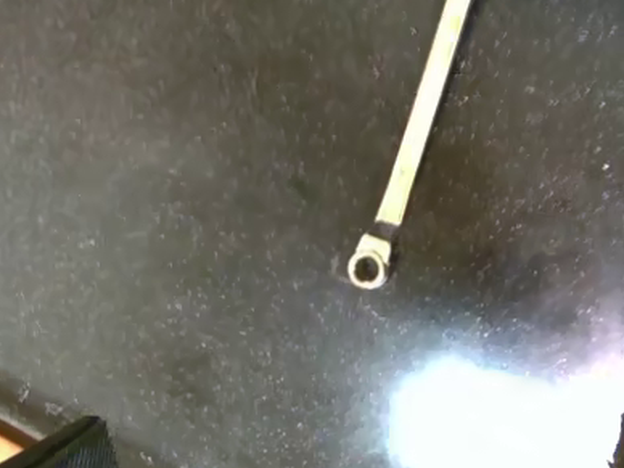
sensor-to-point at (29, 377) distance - 0.33 m
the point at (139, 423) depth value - 0.30 m
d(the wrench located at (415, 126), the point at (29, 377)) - 0.27 m
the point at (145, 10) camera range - 0.32 m
